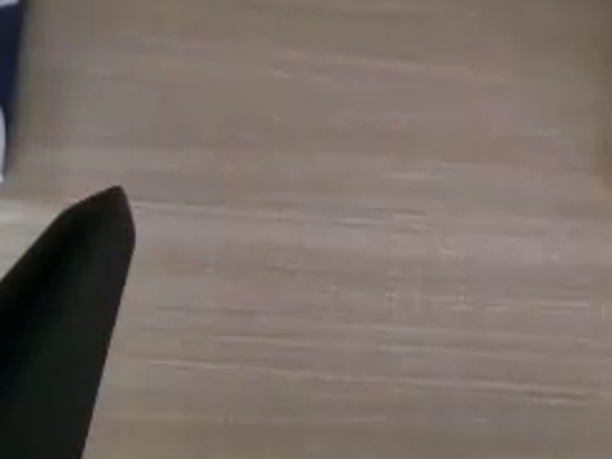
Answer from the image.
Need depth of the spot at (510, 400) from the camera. Around 35.4 centimetres.
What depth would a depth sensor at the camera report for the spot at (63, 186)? It's about 39.0 centimetres away.
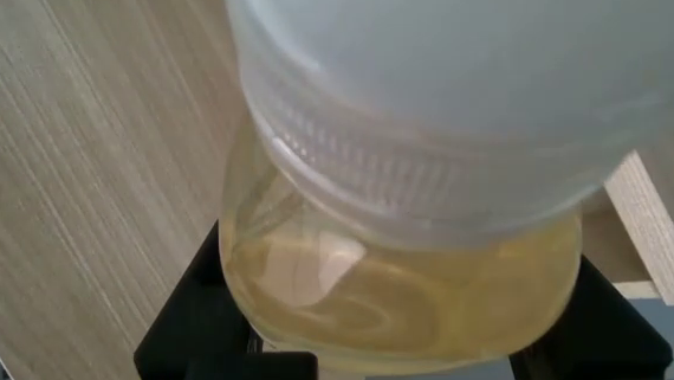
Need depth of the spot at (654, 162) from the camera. Around 23.3 centimetres.
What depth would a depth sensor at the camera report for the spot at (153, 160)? It's about 34.2 centimetres away.
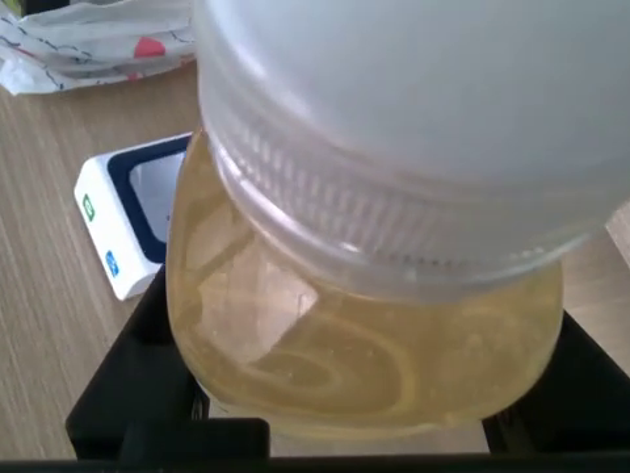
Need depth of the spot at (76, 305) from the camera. Around 30.9 centimetres.
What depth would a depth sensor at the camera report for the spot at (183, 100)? It's about 42.5 centimetres away.
